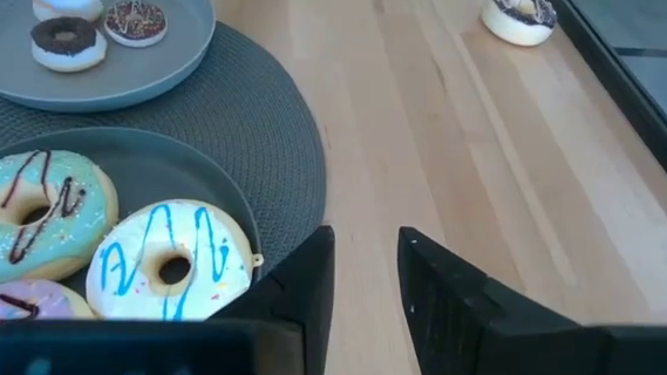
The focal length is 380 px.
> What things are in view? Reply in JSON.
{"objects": ["donuts", "grey plates", "round woven placemat", "wooden table", "black gripper"]}
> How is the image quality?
Slightly soft, but clear enough
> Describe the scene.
A black gripper is held above a light wooden table. On the left, two grey plates on a round dark woven placemat hold decorated donuts of different sizes. Another donut sits alone near the table's far edge at the upper right.
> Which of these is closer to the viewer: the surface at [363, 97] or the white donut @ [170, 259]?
The white donut @ [170, 259].
